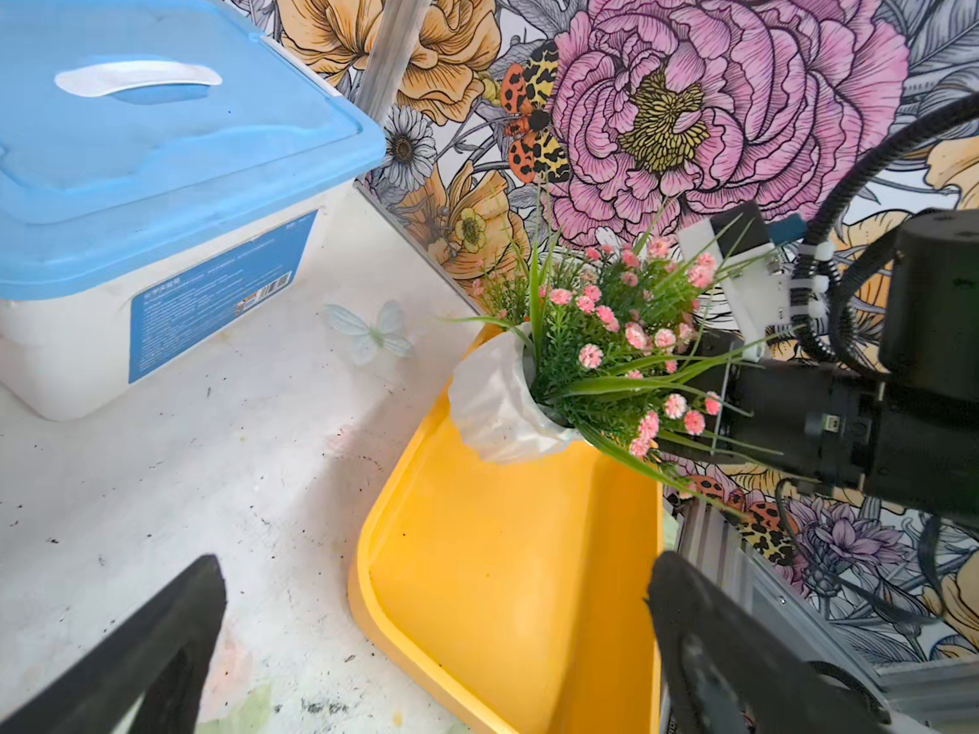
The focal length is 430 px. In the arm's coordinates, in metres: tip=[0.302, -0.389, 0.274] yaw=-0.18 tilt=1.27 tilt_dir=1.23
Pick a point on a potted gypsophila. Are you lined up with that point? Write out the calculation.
Potted gypsophila: at (587, 370)
Spot straight below the gripper: (249, 705)
Offset right in the image ≈ 0.104 m
Offset up in the image ≈ 0.117 m
Image right, in the arm's axes = (cos(yaw), sin(yaw)) = (cos(-0.18), sin(-0.18)) = (0.984, -0.179)
Image up, in the arm's axes = (-sin(yaw), cos(yaw)) = (0.179, 0.984)
Move = offset right * image right + offset up * image up = 0.104 * (0.984, -0.179) + 0.117 * (0.179, 0.984) = (0.123, 0.097) m
Target = tip + move = (0.302, -0.389) + (0.123, 0.097) = (0.425, -0.292) m
Length of the move = sqrt(0.123^2 + 0.097^2) = 0.157 m
Lined up (within 0.02 m)? 0.157 >= 0.02, so no
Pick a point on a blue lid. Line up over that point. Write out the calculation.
Blue lid: at (46, 188)
Spot straight below the gripper: (249, 705)
Offset right in the image ≈ -0.171 m
Offset up in the image ≈ 0.168 m
Image right, in the arm's axes = (cos(yaw), sin(yaw)) = (cos(-0.18), sin(-0.18)) = (0.984, -0.179)
Image up, in the arm's axes = (-sin(yaw), cos(yaw)) = (0.179, 0.984)
Move = offset right * image right + offset up * image up = -0.171 * (0.984, -0.179) + 0.168 * (0.179, 0.984) = (-0.138, 0.196) m
Target = tip + move = (0.302, -0.389) + (-0.138, 0.196) = (0.164, -0.193) m
Length of the move = sqrt((-0.138)^2 + 0.196^2) = 0.240 m
Lined up already (within 0.02 m)? 0.240 >= 0.02, so no
